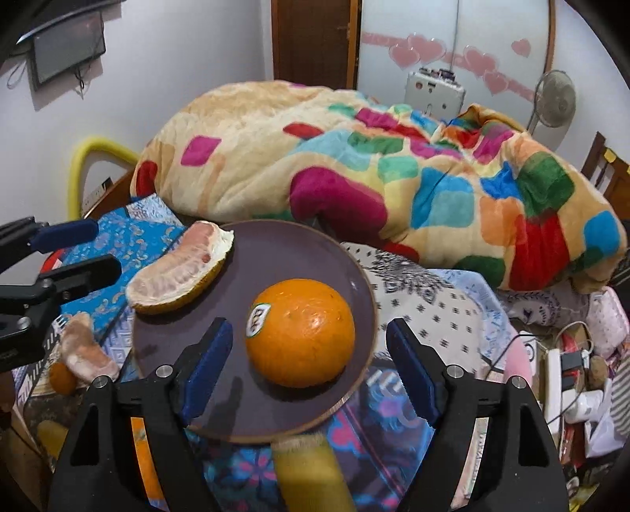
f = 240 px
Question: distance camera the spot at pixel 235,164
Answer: approximately 16.6 inches

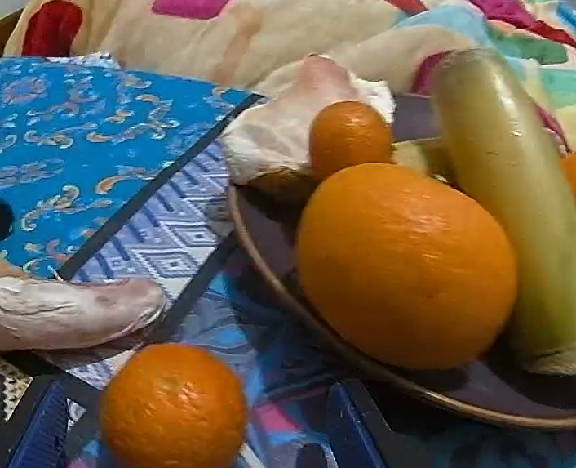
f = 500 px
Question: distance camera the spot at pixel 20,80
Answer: approximately 11.0 inches

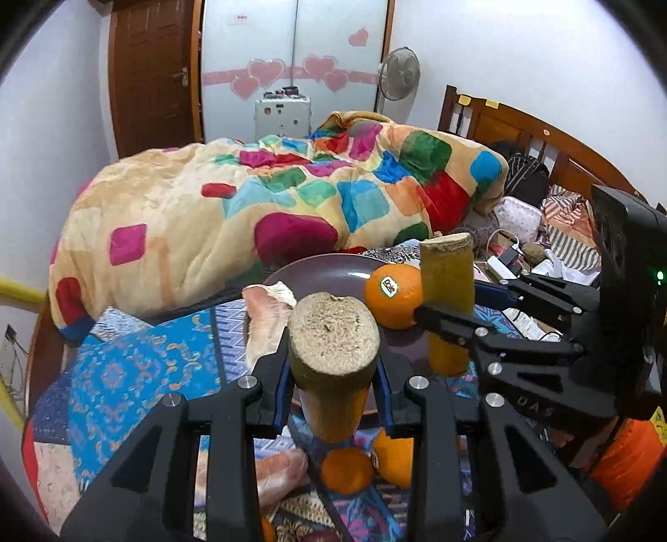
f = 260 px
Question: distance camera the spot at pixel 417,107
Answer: approximately 61.3 inches

